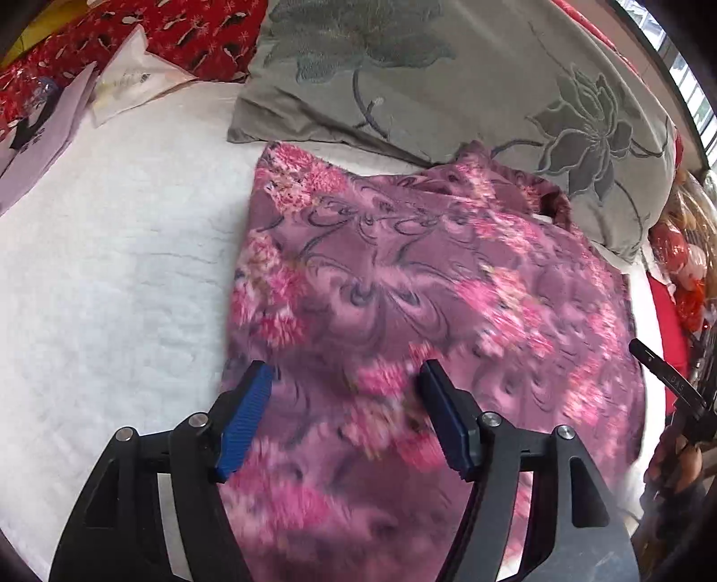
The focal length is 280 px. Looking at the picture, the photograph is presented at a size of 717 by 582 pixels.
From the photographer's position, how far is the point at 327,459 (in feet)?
0.297

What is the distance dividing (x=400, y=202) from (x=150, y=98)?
0.333m

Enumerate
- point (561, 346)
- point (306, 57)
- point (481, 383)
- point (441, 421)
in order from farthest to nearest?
point (306, 57) → point (561, 346) → point (481, 383) → point (441, 421)

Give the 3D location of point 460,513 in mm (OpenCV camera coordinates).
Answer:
(44, 86, 75)

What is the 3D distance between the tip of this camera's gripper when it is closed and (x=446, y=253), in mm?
77

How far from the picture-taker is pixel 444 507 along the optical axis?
7.7 cm

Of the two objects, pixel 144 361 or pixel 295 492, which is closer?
pixel 295 492

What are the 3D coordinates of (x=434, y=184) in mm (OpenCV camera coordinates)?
(59, -72, 168)

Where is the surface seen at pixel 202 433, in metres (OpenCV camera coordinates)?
(-0.041, 0.040, 0.064)

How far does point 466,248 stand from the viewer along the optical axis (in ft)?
0.472

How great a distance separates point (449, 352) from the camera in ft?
0.359

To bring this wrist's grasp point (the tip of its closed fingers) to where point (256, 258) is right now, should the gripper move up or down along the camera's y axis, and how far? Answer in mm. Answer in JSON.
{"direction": "up", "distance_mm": 50}

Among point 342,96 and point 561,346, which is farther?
point 342,96

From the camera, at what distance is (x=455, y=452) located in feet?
0.223

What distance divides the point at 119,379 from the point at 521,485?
20.1cm

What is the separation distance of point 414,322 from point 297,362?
0.165 feet

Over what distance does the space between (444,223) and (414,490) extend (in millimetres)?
139

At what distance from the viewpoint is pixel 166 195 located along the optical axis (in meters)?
0.155

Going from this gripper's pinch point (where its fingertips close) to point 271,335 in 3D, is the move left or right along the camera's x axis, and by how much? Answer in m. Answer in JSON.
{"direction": "left", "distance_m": 0.030}

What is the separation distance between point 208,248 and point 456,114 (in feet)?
0.711

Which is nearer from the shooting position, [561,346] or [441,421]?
[441,421]

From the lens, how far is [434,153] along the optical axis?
0.668 feet

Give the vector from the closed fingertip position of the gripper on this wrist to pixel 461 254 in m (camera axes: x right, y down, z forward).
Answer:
(0.063, -0.056, 0.010)

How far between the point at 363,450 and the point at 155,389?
103mm

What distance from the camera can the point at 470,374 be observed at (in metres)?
0.108

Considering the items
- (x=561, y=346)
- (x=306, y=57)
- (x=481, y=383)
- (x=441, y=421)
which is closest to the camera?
(x=441, y=421)

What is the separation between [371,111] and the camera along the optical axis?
183 mm
